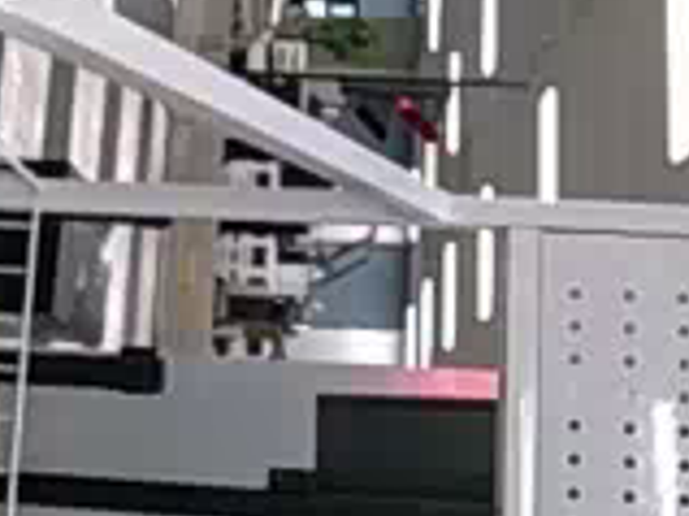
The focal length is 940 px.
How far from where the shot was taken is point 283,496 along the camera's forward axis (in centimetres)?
136.1

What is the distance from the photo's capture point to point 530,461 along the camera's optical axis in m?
0.473

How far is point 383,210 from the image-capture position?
492mm

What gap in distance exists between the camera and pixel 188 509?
1.339 m

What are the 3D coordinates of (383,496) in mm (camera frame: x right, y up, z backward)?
(51, -343, -1372)

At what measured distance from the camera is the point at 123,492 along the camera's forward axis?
1350mm

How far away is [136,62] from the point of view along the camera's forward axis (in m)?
0.296

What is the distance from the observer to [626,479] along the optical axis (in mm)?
474

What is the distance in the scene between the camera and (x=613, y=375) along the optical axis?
1.584 ft

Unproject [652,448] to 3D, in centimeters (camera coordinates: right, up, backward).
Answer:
(14.2, -9.1, -47.7)

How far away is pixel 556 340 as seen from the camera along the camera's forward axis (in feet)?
1.590

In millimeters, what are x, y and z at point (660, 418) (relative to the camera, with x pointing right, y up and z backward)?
(147, -77, -480)
